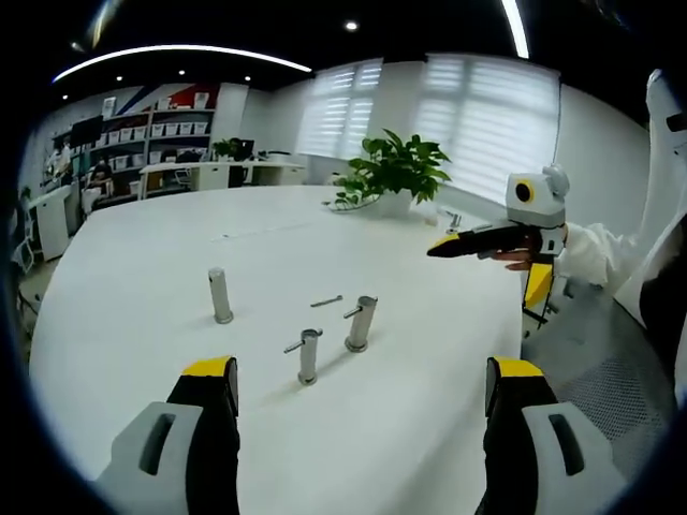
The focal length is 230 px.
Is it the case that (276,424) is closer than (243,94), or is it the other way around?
(276,424)

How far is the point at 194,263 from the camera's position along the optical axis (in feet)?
1.05

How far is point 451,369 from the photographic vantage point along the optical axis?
0.24m

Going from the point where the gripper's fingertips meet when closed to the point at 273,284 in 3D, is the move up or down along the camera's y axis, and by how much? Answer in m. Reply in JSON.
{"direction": "up", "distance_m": 0.024}

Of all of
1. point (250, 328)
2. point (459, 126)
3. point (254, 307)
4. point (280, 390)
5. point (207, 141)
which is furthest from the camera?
point (207, 141)

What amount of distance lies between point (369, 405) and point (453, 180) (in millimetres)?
2501

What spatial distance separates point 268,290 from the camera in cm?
31.2

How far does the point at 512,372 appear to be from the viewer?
0.250 ft

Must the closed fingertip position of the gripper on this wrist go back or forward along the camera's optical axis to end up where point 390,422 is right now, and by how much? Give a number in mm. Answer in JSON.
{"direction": "forward", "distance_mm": 52}

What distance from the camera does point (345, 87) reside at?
9.368ft

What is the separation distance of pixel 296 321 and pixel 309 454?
166 millimetres

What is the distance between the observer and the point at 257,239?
1.505ft

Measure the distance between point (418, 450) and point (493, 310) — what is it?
33.0 centimetres

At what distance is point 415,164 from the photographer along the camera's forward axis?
773 millimetres

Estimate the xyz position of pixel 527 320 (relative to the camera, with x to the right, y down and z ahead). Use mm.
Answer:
(1706, 588, 1764)

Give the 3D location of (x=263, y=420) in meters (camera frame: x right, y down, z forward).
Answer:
(-0.079, 0.133, 0.145)

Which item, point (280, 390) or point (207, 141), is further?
point (207, 141)

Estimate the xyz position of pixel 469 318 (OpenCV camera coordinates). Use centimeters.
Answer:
(19.0, 9.6, 34.5)

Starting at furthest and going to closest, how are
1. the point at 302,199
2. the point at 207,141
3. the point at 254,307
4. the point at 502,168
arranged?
the point at 207,141 > the point at 502,168 > the point at 302,199 > the point at 254,307

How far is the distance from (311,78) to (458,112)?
3034 millimetres

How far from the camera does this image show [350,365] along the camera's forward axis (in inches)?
8.83

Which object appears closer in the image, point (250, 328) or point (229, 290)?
point (250, 328)

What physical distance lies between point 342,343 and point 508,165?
8.028 ft

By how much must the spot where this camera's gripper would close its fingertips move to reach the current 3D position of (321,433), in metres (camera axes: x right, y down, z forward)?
(-0.033, 0.084, 0.031)

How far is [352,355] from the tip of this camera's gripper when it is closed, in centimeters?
13.0

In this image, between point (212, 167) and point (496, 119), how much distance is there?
3.26m

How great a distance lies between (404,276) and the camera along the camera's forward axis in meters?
0.44
